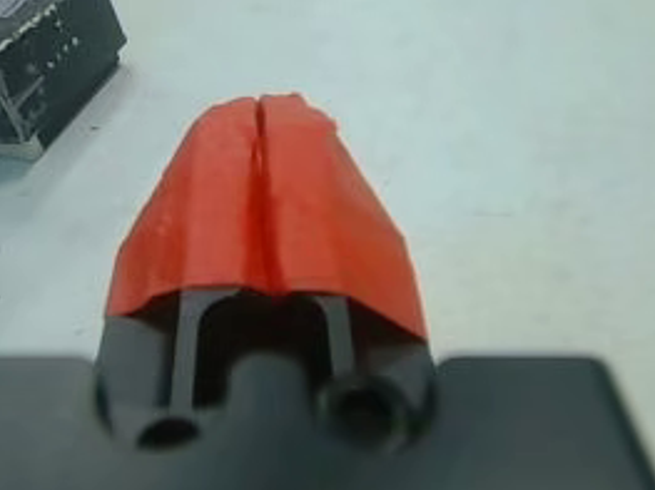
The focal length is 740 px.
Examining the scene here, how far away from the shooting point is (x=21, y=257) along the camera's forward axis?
170 mm

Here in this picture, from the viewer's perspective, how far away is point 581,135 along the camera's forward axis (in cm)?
16.8

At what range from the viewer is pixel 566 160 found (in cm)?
16.3

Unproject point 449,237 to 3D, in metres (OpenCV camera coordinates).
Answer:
(0.024, -0.002, 0.154)

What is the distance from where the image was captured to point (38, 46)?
18.9 cm

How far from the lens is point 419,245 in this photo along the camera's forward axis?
153 mm

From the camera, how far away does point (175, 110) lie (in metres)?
0.200

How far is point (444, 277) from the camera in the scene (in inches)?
5.80

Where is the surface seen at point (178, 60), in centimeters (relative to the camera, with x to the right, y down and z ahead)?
(-4.5, -5.5, 21.7)

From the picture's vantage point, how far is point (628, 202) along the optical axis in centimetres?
15.2

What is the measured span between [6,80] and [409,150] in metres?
0.103

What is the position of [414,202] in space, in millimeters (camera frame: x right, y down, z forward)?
(18, -9, 162)

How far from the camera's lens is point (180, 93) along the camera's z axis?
20.6 centimetres
